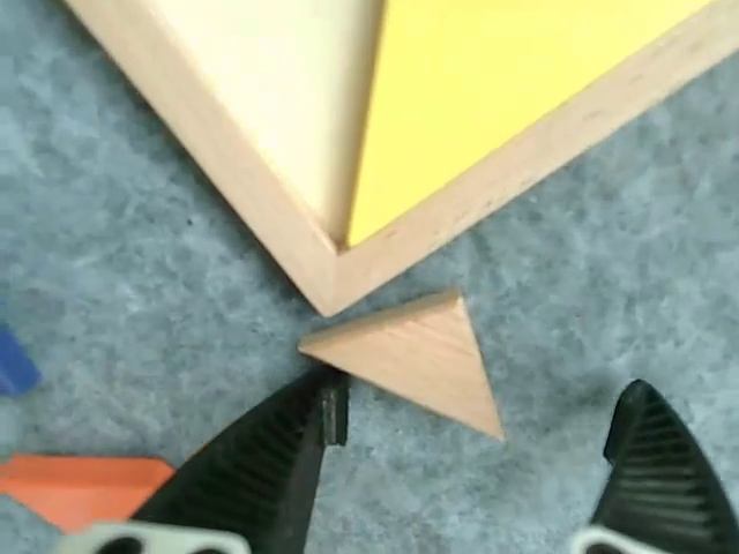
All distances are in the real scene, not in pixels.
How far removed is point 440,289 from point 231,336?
4.6 cm

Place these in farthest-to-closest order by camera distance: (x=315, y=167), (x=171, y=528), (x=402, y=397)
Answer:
(x=402, y=397) > (x=315, y=167) > (x=171, y=528)

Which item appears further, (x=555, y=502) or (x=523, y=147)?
(x=555, y=502)

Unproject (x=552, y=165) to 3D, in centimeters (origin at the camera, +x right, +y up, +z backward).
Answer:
(3.0, 2.0, -9.3)

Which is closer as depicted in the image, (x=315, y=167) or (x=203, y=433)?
(x=315, y=167)

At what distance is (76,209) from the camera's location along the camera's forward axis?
10.1 centimetres

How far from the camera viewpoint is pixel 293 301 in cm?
10.9

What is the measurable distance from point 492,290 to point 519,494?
0.180 feet

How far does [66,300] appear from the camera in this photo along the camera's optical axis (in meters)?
0.107

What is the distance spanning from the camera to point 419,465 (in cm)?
12.4

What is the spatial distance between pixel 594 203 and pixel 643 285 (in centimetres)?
2.2

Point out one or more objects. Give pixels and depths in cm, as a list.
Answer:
- plain wood triangle (407, 352): 10.3 cm
- tray (232, 156): 9.0 cm

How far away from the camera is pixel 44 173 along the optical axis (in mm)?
98

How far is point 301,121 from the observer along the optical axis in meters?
0.094

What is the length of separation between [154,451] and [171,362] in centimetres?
2.4

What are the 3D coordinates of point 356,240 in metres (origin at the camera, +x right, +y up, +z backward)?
(-0.005, 0.007, -0.097)

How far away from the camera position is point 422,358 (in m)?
0.104

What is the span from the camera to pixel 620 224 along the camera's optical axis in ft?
0.347
